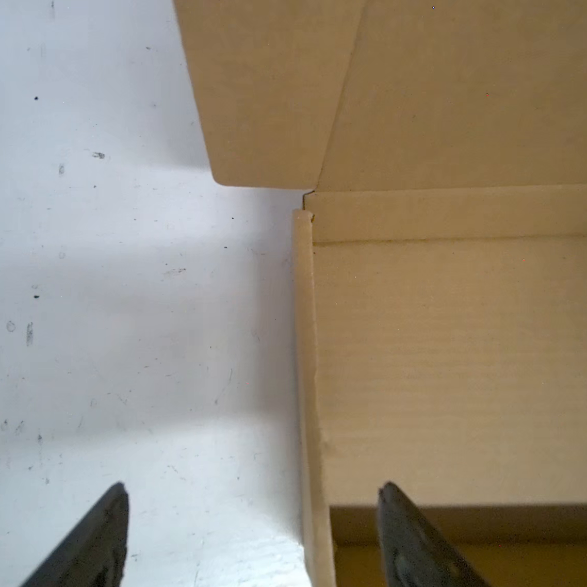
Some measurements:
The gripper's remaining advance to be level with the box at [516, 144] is 8.7 centimeters.
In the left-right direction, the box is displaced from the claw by 10.6 centimeters to the right.
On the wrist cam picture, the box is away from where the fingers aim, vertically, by 7.8 centimeters up.
